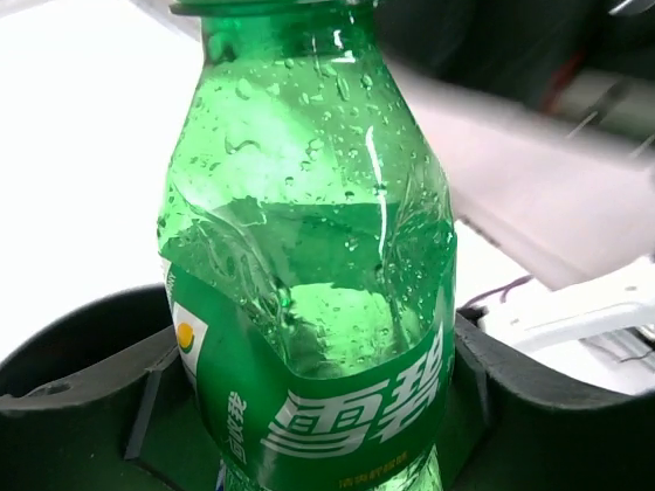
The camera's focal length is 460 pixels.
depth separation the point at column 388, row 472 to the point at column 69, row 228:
45 cm
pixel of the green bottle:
column 310, row 258
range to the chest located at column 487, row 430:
Not found
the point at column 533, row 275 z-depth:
84 cm
